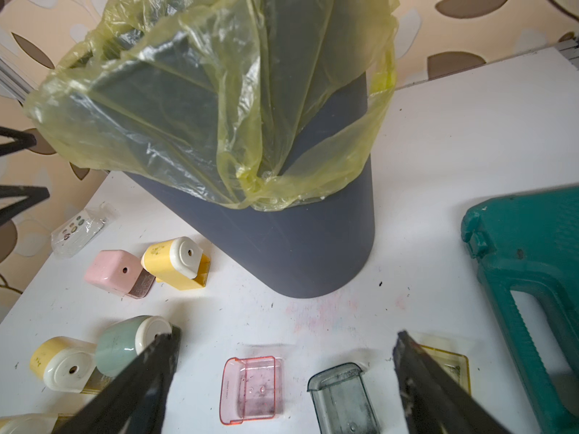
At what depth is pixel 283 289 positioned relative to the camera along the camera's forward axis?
30.2 cm

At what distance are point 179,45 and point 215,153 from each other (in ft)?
0.139

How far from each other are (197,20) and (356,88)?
9.0 centimetres

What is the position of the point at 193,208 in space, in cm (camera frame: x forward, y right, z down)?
(16.6, -6.6, -0.6)

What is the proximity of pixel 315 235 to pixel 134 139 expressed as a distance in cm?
14.0

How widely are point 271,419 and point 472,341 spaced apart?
0.215m

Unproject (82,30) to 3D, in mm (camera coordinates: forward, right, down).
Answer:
(506, -447, -373)

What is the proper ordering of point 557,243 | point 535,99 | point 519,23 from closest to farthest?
point 557,243 → point 535,99 → point 519,23

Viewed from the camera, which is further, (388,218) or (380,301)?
(388,218)

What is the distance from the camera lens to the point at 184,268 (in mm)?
343

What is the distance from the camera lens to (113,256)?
1.267 feet

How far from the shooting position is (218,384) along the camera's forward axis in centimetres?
30.1

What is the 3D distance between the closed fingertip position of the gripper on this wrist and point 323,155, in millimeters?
88

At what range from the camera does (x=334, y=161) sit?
13.1cm

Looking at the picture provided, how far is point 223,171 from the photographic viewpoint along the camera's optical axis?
119 millimetres

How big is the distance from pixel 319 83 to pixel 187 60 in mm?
61

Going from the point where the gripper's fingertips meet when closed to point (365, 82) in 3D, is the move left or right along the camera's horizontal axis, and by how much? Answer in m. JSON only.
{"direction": "right", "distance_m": 0.048}

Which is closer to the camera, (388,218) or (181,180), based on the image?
(181,180)

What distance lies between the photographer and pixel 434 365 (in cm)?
7.4

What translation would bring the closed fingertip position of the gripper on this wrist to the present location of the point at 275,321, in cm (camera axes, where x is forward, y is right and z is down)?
(22.2, -1.6, 7.8)

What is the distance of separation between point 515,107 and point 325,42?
0.423 metres

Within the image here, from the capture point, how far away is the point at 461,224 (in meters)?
0.303

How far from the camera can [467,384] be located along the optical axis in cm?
22.2

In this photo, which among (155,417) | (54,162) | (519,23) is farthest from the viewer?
(54,162)

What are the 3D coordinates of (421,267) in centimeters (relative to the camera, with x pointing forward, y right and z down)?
(29.2, 15.5, 5.5)

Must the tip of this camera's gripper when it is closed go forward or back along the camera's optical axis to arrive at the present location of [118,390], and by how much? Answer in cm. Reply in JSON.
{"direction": "back", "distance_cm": 3.1}

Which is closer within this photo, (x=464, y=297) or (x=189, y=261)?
(x=464, y=297)
